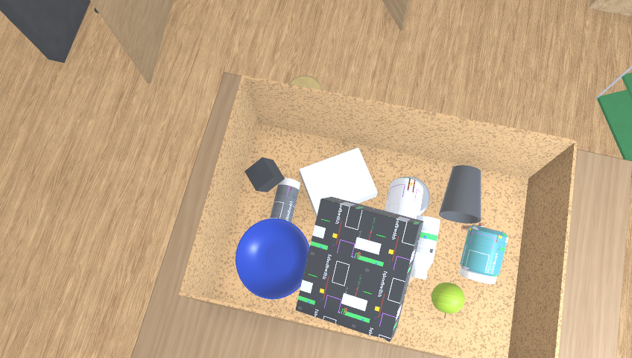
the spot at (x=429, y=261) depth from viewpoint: 93.7 cm
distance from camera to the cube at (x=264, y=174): 105.7 cm
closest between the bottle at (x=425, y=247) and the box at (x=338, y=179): The bottle
